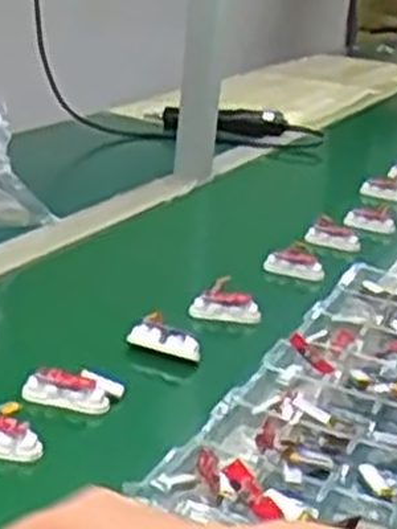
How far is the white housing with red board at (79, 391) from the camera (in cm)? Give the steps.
Edge pixels: (26, 380), (120, 399)
True size ≈ 6.8 cm
Size in pixels = √((120 − 26)² + (399 − 380)²) = 96 px
Focal length ≈ 990 px
Depth = focal length × true size / size in pixels = 990 × 6.8 / 96 = 70.1 cm
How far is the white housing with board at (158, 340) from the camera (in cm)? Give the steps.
Edge pixels: (126, 335), (200, 356)
True size ≈ 6.1 cm
Size in pixels = √((200 − 126)² + (356 − 335)²) = 77 px
Depth = focal length × true size / size in pixels = 990 × 6.1 / 77 = 78.4 cm
